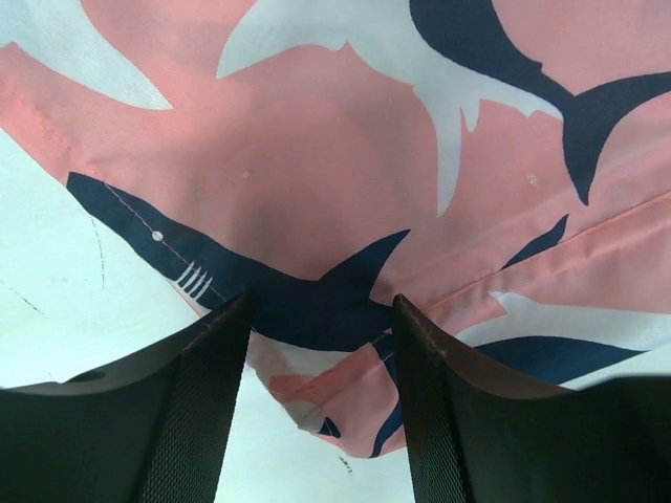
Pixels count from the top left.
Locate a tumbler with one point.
Can't see any tumbler.

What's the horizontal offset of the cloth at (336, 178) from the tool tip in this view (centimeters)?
right by 0.6

